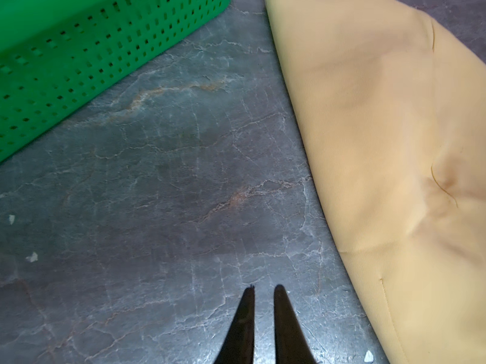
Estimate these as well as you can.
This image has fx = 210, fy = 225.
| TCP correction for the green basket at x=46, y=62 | 11.7 centimeters left / 9.2 centimeters up |
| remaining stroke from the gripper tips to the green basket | 6.2 centimeters |
